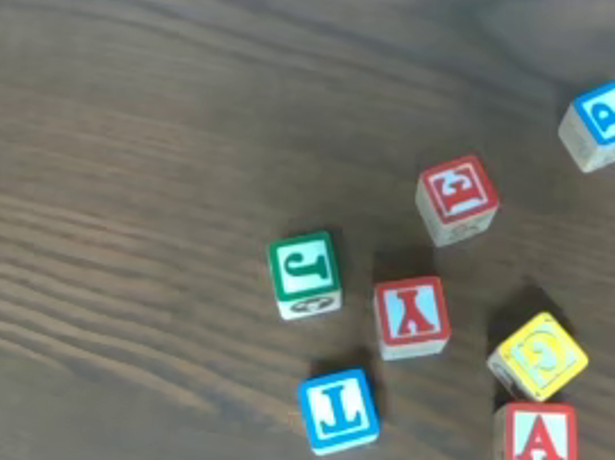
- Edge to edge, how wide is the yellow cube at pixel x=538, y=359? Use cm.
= 4
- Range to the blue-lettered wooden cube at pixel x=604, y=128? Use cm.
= 36
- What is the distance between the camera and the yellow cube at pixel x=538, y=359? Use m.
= 0.33
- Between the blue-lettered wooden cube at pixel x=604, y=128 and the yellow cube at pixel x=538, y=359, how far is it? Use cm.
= 12
